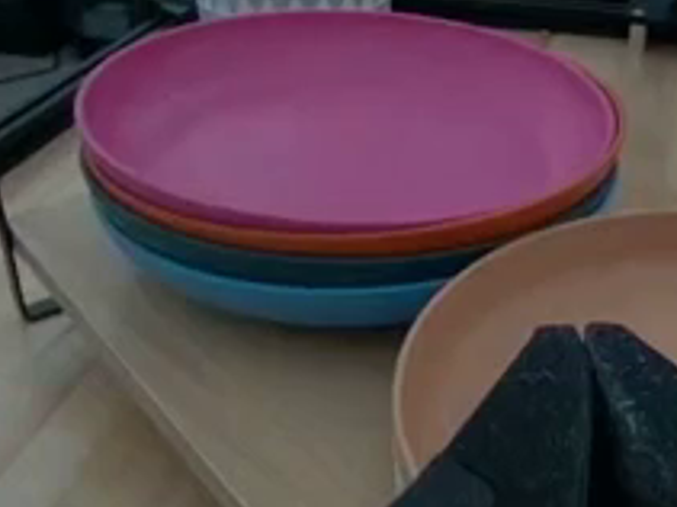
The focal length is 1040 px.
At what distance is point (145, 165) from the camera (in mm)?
389

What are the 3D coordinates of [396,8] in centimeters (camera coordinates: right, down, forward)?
(4.1, -16.7, 70.3)

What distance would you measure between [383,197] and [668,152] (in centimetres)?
24.5

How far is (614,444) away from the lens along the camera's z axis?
82 mm

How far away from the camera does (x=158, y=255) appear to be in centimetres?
34.6

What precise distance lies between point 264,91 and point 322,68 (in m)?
0.028

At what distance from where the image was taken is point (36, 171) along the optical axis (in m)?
0.556

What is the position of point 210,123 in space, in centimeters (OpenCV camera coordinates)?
(-4.9, -5.2, 42.0)

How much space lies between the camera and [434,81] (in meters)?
0.439

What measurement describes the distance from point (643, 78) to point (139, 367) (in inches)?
16.76

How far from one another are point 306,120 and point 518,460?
0.362 m

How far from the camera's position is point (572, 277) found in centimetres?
31.6

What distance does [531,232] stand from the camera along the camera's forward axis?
0.325 m

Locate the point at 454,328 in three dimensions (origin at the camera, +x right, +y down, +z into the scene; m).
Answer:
(0.033, 0.021, 0.292)

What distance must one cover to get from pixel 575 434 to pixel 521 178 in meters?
0.305

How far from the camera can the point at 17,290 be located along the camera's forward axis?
456mm

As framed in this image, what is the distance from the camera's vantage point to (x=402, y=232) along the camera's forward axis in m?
0.314

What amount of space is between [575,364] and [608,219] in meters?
0.238
